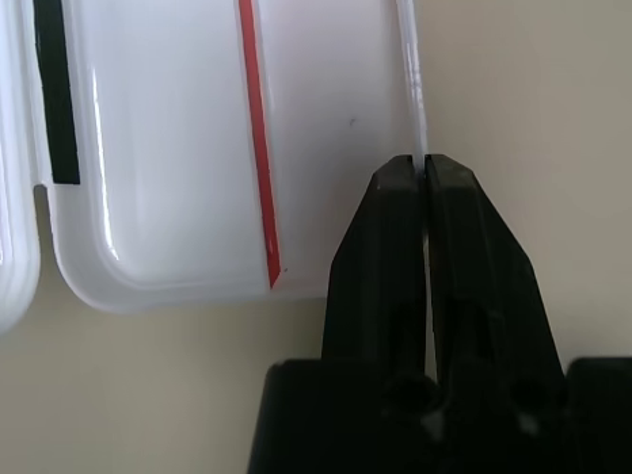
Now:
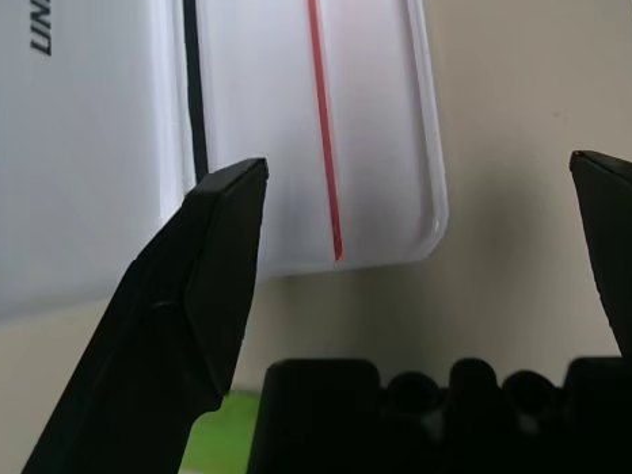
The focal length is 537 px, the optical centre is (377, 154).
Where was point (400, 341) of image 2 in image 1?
out of view
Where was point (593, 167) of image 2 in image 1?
on the gripper
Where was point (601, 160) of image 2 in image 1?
on the gripper
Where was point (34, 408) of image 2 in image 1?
out of view
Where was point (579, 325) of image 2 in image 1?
out of view
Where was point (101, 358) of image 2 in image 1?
on the gripper
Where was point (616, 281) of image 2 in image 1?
on the gripper
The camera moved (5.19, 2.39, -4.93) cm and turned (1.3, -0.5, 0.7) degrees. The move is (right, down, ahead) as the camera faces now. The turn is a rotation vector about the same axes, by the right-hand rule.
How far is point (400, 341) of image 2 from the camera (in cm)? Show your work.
Match in image 1: out of view, so can't triangulate
Estimated depth ≈ 17.6 cm
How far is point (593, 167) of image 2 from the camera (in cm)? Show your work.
Match in image 1: it moves with the camera, so can't triangulate
Estimated depth ≈ 11.1 cm
